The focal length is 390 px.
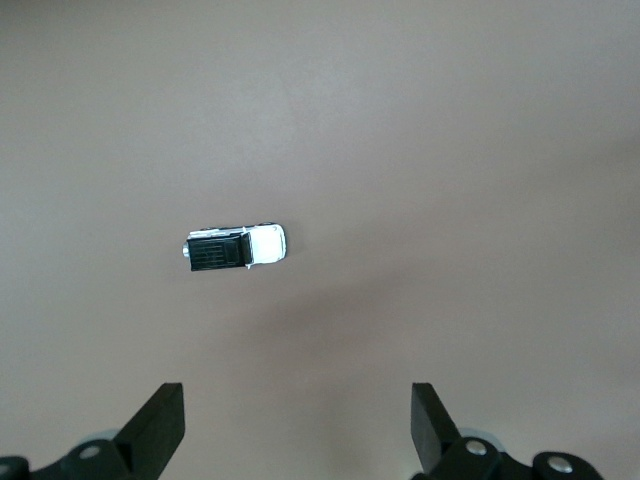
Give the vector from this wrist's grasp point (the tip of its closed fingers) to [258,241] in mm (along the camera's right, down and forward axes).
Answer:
(-75, -66, 351)

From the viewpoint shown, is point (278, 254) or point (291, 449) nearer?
point (278, 254)

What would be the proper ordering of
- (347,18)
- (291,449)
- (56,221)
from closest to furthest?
(347,18) → (56,221) → (291,449)

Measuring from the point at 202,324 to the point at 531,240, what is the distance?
0.492 meters

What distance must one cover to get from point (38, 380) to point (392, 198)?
0.583 m

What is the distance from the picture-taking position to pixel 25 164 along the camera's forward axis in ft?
1.666

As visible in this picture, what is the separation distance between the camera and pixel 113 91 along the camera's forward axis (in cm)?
49.4

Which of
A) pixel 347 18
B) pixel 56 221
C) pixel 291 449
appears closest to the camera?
pixel 347 18

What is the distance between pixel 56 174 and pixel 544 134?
66.1 cm

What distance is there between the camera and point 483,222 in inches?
21.58

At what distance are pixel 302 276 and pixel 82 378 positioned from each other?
0.364 m

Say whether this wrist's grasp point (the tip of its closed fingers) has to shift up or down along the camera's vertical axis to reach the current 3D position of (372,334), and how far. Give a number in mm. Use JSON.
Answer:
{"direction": "down", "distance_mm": 72}

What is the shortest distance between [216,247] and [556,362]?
54.0 cm

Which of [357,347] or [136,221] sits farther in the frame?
[357,347]

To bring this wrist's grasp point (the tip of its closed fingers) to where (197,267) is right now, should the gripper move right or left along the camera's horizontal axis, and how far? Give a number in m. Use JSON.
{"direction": "left", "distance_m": 0.152}

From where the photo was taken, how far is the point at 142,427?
0.119 metres

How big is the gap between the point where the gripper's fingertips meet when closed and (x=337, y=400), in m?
0.468

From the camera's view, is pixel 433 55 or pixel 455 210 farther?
pixel 455 210

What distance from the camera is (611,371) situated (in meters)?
0.604

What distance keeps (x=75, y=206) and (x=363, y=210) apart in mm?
393

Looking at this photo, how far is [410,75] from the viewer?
1.654 ft

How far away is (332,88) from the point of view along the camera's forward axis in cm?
50.4

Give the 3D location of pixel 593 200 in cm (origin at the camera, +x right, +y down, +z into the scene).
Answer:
(38.5, -6.3, 54.7)

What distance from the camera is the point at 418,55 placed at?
1.639 ft

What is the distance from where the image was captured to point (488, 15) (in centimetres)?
49.3

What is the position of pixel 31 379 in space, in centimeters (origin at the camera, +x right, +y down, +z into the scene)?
(-43.2, 20.0, 56.9)

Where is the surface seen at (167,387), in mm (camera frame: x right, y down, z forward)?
(-69, 63, 170)
